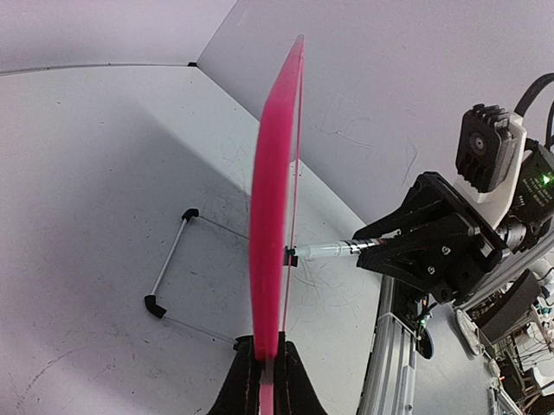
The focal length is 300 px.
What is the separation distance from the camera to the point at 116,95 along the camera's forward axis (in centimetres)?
45.5

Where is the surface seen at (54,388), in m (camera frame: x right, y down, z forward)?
(-0.169, 0.147, 0.156)

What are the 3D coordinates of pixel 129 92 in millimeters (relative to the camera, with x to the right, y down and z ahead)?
(-265, -208, 488)

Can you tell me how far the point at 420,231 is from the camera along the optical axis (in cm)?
18.0

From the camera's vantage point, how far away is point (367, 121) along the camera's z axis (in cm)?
67.4

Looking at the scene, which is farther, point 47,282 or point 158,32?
point 158,32

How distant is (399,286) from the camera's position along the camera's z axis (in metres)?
0.570

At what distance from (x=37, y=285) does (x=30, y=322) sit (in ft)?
0.117

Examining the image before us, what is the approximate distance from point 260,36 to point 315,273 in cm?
62.0

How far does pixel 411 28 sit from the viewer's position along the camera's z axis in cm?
55.6

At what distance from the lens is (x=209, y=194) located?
1.435ft

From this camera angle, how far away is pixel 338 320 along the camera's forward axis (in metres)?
0.418

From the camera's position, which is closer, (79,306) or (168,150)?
(79,306)

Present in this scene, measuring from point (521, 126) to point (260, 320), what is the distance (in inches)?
7.43

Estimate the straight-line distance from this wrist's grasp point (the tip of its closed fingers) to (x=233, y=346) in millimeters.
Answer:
225

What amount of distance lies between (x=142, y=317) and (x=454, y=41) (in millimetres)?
785

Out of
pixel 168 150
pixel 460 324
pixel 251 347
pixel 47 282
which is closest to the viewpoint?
pixel 251 347

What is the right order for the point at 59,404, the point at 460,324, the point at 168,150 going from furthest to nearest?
the point at 460,324
the point at 168,150
the point at 59,404

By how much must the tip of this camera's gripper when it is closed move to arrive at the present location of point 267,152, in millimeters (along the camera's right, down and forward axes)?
(-1, -61, -37)

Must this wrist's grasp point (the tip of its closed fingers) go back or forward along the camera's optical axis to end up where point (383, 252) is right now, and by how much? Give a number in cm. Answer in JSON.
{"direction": "forward", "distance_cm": 8.3}

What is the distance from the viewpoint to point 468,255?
0.592 feet

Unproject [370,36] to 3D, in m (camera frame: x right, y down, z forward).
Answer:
(0.244, -0.398, 0.604)

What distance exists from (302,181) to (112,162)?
0.416 m

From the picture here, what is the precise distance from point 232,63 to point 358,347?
0.755m

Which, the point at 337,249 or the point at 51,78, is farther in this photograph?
the point at 51,78

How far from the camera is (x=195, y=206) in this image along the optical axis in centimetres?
40.1

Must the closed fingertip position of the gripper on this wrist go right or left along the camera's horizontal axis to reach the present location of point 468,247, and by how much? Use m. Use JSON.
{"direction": "right", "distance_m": 0.146}
